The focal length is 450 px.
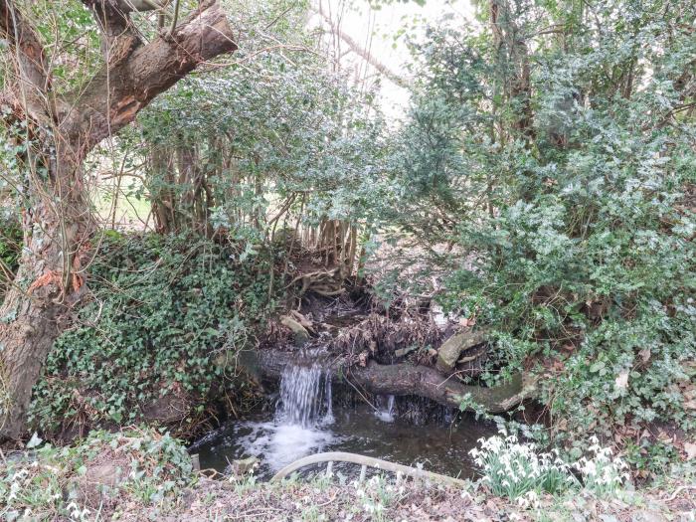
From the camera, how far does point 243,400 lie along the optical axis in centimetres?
575

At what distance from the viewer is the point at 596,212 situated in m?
3.88

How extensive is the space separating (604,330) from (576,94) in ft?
7.17

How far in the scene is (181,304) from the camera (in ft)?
18.9

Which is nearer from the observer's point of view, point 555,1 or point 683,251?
point 683,251

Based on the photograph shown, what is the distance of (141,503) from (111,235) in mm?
4660

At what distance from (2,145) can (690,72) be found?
5601 mm

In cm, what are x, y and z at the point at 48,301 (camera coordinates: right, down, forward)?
(-233, 32, 351)

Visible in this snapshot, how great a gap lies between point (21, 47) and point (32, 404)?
142 inches

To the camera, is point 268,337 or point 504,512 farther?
point 268,337

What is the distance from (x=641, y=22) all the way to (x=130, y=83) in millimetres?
4429

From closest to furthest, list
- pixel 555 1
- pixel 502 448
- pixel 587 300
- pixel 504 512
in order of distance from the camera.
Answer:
pixel 504 512 < pixel 502 448 < pixel 587 300 < pixel 555 1

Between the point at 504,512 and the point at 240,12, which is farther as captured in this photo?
the point at 240,12

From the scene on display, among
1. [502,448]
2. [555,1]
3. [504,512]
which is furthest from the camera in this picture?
[555,1]

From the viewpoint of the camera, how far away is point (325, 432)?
5.38m

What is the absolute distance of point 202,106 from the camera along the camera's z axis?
5023mm

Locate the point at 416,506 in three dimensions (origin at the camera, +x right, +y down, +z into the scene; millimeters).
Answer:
(397, 1432, 2629)

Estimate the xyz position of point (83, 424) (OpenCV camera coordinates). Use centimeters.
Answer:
(-289, 178, 492)

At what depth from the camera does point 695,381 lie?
3574 mm

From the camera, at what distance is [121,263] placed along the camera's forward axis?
6.19 metres

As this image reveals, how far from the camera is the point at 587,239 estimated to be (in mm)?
3910

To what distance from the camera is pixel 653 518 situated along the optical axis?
7.86 ft

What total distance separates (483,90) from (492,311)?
2.10 metres
